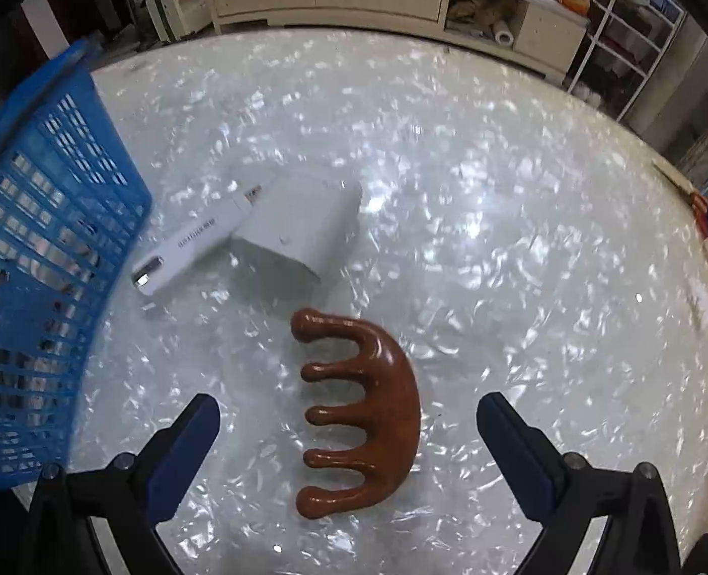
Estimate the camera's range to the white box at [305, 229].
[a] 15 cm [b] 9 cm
a

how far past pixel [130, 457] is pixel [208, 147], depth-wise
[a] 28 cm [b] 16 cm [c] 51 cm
b

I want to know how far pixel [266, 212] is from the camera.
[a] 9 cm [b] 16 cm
b

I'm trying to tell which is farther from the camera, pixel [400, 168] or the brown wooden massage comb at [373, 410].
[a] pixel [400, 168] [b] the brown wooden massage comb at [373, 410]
a

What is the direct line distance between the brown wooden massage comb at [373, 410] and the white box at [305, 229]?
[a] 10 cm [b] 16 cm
a

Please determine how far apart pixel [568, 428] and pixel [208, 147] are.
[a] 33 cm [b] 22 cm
a

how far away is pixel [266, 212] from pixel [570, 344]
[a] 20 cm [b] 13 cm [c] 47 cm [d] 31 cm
a

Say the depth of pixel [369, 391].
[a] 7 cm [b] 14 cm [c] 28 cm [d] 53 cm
b

